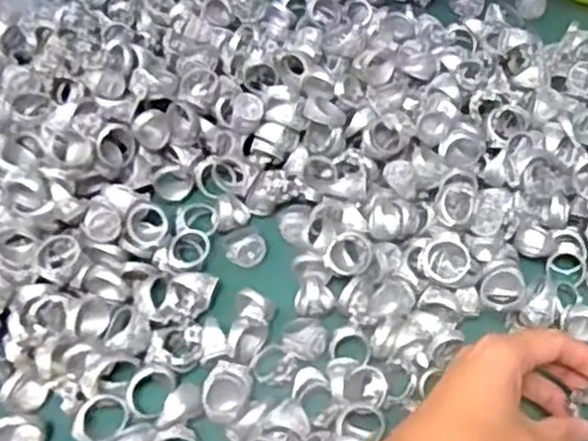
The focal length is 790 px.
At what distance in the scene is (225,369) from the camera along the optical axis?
451mm

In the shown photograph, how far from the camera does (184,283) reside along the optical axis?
0.486 meters

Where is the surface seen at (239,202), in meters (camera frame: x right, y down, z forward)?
(-0.032, -0.013, 0.519)

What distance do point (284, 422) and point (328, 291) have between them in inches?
3.28

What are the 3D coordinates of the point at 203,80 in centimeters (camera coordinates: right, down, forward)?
(-5.8, -9.5, 53.8)

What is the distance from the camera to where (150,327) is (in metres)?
0.472

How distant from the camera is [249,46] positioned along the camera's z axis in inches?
21.31

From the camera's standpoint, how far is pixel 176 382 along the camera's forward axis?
462mm

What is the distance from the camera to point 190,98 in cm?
52.1

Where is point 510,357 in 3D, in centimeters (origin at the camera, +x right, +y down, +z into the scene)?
(10.0, 6.3, 35.7)

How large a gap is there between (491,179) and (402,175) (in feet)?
0.185

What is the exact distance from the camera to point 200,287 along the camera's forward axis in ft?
1.583

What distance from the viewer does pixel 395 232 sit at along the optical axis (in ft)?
1.587

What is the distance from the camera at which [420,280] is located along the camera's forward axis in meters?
0.459
